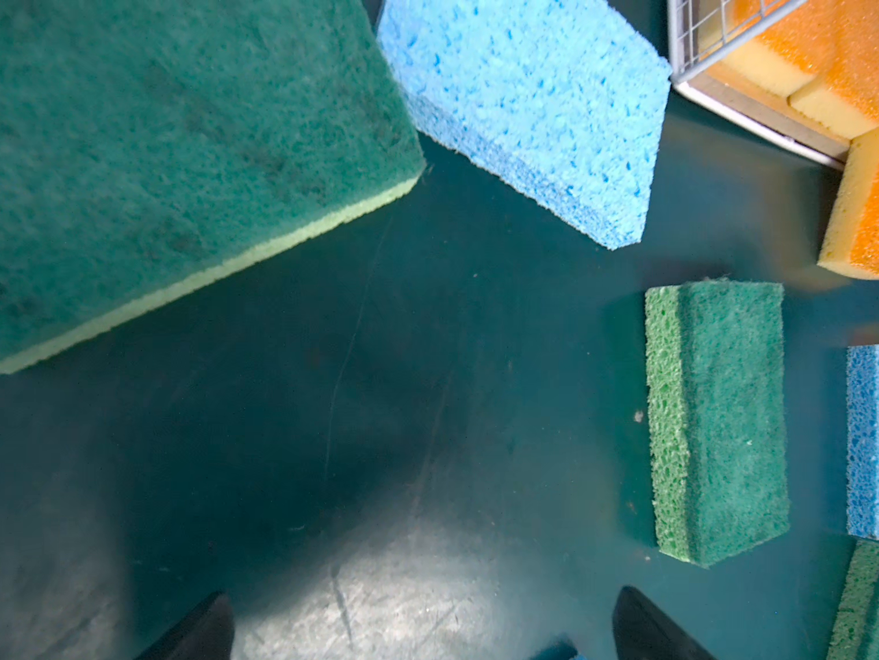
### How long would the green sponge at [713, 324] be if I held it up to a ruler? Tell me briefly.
Roughly 11.1 cm.

